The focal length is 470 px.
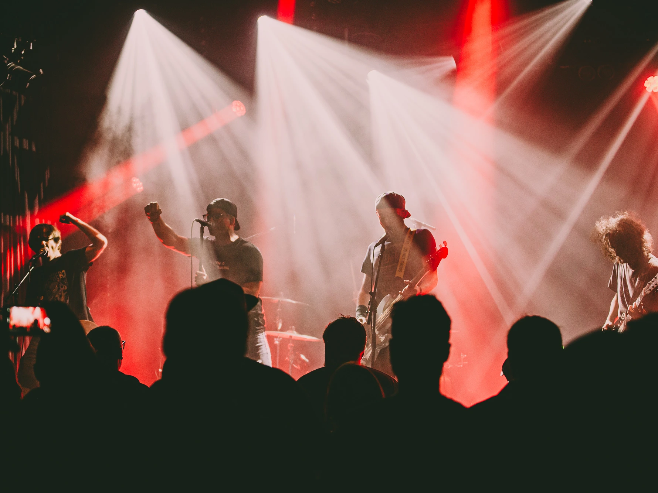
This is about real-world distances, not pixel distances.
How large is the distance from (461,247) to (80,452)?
22.2 feet

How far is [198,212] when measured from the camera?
24.7 feet

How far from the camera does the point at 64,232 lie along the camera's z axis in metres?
6.76

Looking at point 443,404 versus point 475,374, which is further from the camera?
point 475,374

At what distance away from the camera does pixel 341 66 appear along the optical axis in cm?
741

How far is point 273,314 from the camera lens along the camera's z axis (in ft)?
22.3

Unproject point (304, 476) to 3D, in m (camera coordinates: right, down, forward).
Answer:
(-0.06, 0.56, 1.14)

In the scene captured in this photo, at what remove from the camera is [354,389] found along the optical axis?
75.6 inches

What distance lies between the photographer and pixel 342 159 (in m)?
7.73

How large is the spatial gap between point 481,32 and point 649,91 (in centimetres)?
240

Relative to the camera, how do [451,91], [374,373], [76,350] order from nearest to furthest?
[76,350] → [374,373] → [451,91]

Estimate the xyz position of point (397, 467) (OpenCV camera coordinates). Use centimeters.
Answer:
(16, 51, 108)

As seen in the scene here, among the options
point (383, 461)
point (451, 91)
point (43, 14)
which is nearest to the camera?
point (383, 461)

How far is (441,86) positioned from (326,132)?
6.29 ft

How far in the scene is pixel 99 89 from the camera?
23.5 feet

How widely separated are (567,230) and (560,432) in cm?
650

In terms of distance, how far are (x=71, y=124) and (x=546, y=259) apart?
7.45 m

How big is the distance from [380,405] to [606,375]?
1.88 ft

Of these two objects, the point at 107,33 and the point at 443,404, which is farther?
the point at 107,33

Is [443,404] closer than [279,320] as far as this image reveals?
Yes

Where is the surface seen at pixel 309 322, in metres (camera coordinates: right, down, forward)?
(-0.31, 1.20, 7.41)

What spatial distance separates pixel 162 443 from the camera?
1111 millimetres

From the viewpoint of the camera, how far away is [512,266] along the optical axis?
7231mm
